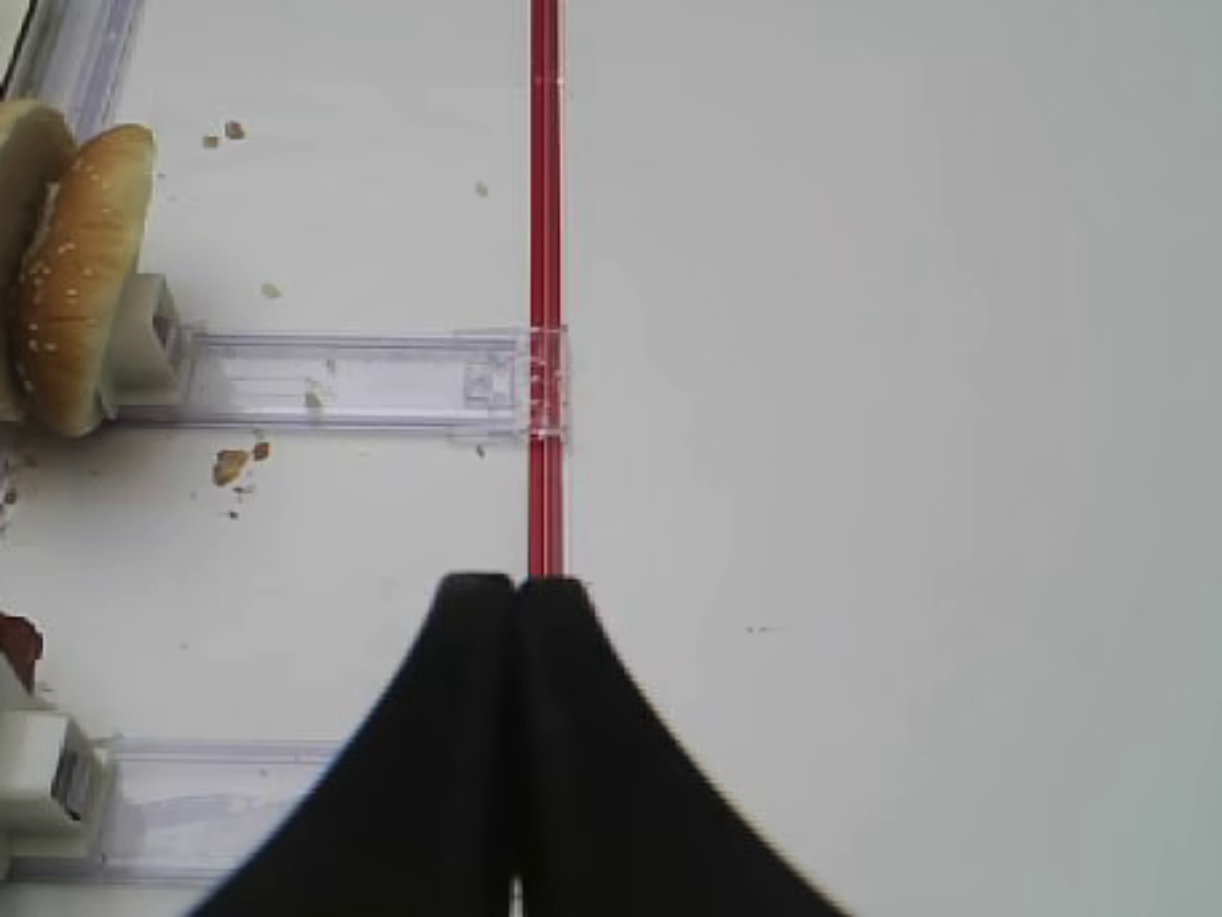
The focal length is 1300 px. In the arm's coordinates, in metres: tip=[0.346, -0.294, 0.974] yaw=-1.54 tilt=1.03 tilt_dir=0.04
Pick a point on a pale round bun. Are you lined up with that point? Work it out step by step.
Pale round bun: pixel (6, 156)
Going straight down, the gripper lands: below the image
Gap right in the image ≈ -0.133 m
Gap up in the image ≈ 0.186 m
Image right, in the arm's axes = (cos(yaw), sin(yaw)) = (cos(-1.54), sin(-1.54)) = (0.031, -1.000)
Image up, in the arm's axes = (-sin(yaw), cos(yaw)) = (1.000, 0.031)
Move = gap right × image right + gap up × image up = -0.133 × (0.031, -1.000) + 0.186 × (1.000, 0.031) = (0.182, 0.139) m
Goal = tip + move = (0.346, -0.294) + (0.182, 0.139) = (0.528, -0.155) m
Length of the move = √(0.182² + 0.139²) = 0.229 m
Lined up (within 0.02 m)? 0.229 ≥ 0.02, so no
